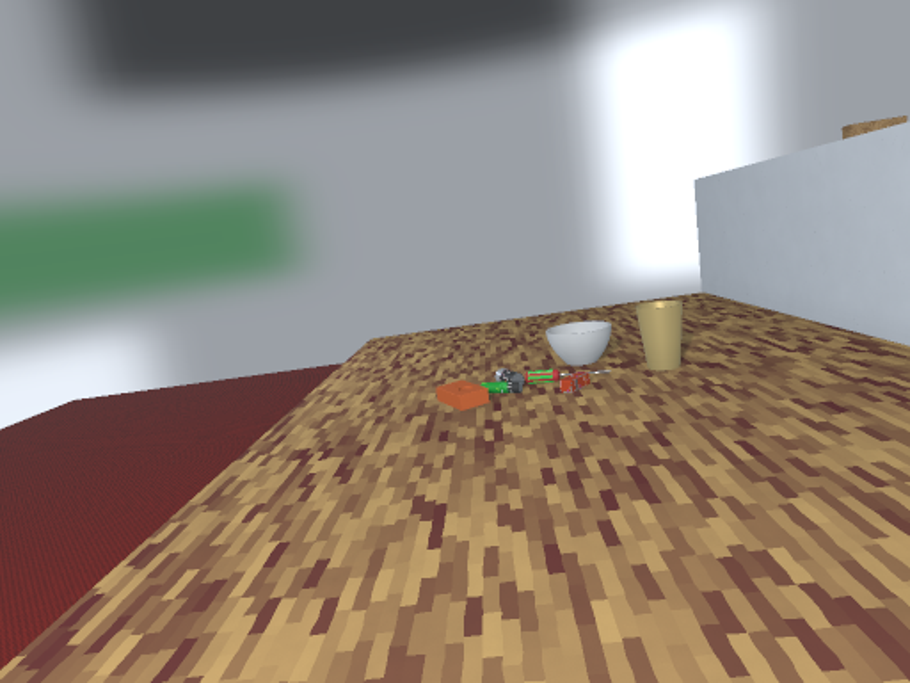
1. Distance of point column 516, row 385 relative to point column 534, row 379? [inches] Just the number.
2.0
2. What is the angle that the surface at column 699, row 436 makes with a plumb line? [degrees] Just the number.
90
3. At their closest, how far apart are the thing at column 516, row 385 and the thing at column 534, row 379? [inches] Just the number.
1.1
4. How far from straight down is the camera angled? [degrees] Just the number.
80
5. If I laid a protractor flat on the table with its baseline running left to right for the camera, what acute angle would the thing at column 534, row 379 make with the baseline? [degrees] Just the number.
15
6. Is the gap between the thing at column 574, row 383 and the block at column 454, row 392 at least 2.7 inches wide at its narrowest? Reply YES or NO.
YES
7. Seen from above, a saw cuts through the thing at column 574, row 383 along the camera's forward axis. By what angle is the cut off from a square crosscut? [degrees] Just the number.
45
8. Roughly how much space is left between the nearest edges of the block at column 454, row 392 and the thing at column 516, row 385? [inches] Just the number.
0.5
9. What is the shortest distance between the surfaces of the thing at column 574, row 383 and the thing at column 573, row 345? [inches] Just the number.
3.5
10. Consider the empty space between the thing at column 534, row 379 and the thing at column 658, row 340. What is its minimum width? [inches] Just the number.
2.6
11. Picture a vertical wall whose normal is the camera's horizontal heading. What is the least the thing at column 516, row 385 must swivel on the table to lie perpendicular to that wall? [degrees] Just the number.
63
